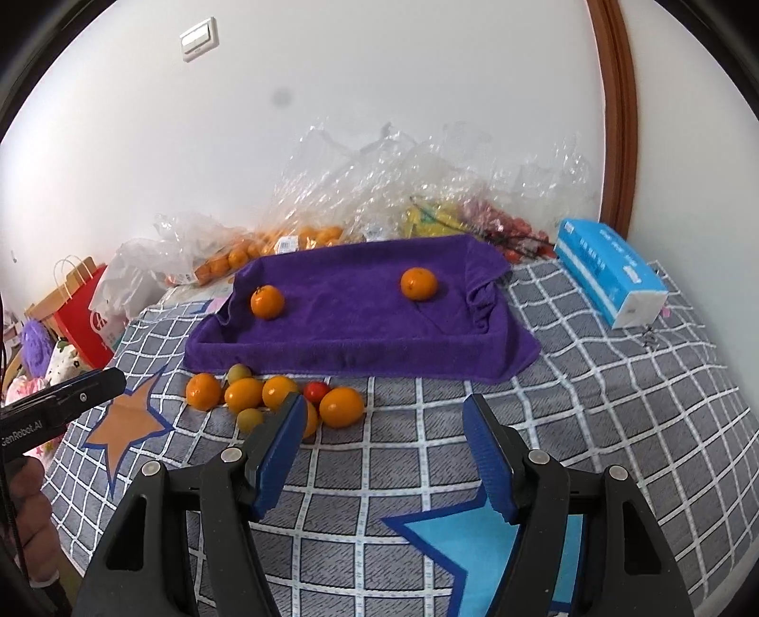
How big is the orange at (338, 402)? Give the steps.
Real size: about 3.1 cm
Edge pixels: (332, 389), (349, 424)
Apparent size = sqrt((349 - 332)^2 + (424 - 389)^2) = 39 px
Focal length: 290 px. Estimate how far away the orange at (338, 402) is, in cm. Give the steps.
Distance = focal length * real size / apparent size = 290 * 3.1 / 39 = 23.1 cm
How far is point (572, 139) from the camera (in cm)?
34.5
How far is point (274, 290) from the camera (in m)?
0.347
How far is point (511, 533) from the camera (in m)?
0.139
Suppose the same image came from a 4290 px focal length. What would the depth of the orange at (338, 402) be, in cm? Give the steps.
Distance = focal length * real size / apparent size = 4290 * 3.1 / 39 = 341.0 cm
